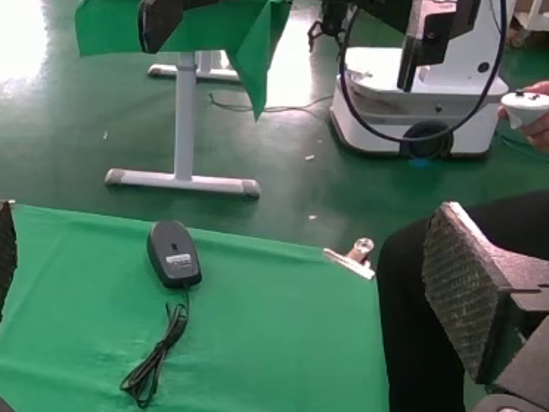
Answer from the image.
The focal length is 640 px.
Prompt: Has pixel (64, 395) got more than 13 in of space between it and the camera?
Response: yes

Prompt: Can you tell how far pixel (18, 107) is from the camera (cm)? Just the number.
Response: 263.2

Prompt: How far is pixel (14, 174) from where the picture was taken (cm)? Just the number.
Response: 223.4

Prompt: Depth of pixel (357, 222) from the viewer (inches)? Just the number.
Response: 87.2

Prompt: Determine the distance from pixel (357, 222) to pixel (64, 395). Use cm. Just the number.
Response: 164.8

